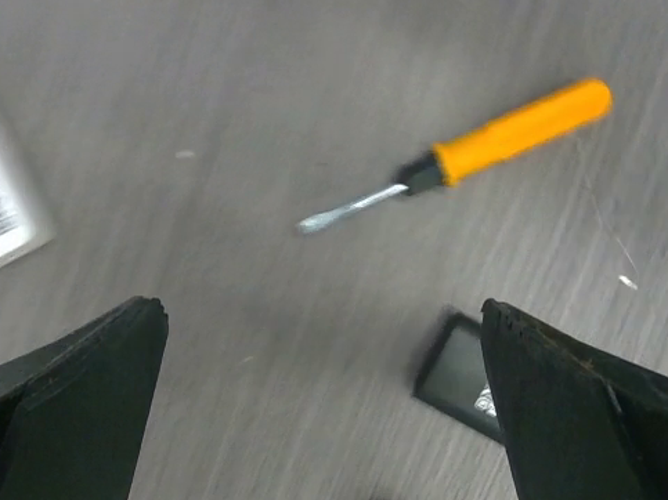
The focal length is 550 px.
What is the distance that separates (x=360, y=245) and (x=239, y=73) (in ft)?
0.286

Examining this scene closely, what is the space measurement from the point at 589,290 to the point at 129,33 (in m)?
0.221

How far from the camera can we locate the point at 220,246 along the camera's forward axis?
22.9cm

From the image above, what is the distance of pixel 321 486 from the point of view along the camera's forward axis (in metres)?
0.235

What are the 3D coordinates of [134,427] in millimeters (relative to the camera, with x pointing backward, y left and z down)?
(-126, 46, 41)

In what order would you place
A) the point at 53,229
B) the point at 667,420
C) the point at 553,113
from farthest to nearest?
the point at 53,229
the point at 553,113
the point at 667,420

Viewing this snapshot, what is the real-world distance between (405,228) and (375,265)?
0.066 feet

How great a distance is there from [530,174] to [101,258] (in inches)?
7.24

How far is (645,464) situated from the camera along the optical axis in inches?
2.89

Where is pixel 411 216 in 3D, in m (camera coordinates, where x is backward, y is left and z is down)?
(-0.226, -0.032, -0.014)

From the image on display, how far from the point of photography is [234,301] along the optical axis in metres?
0.231

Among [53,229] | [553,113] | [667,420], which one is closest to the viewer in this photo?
[667,420]

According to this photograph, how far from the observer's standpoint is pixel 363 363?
0.757 feet

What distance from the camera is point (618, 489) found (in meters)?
0.080

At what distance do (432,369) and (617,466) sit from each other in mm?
138

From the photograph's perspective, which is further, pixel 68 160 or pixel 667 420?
pixel 68 160

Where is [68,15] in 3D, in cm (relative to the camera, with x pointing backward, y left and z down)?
(-22.5, 11.2, -9.9)

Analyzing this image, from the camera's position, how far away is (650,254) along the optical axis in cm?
22.4

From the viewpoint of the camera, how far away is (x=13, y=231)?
21.1cm

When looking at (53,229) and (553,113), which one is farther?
(53,229)

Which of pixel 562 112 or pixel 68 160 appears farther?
pixel 68 160

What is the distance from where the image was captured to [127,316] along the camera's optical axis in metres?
0.124
